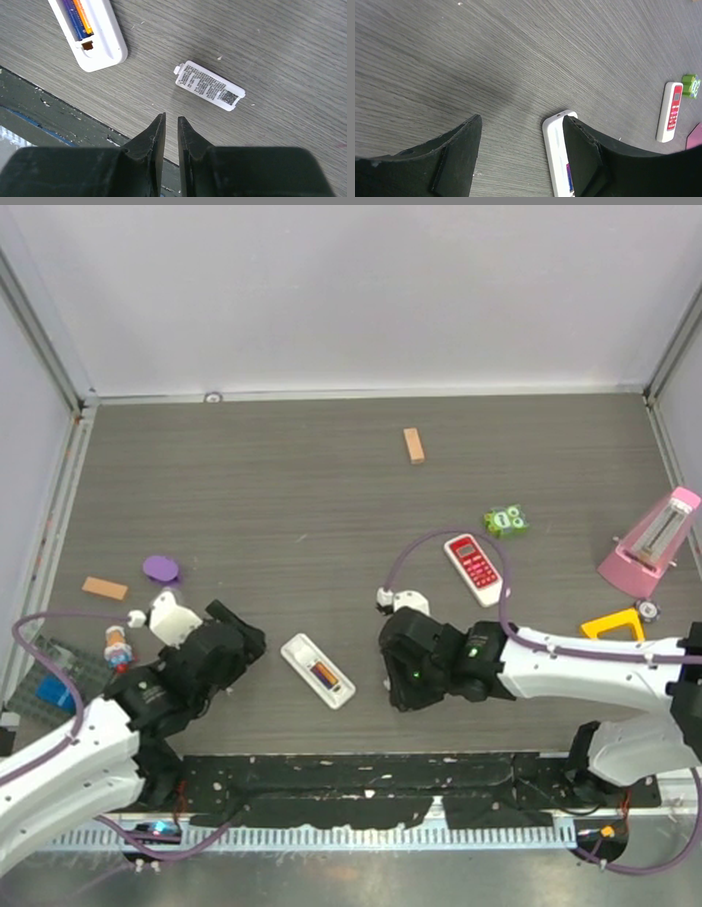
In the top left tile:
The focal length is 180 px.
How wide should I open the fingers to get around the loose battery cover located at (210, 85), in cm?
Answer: about 2.4cm
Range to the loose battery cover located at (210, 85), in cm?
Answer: about 15.0cm
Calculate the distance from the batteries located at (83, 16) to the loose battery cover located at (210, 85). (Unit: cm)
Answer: about 11.6cm
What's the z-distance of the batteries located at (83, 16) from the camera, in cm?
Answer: about 13.8cm
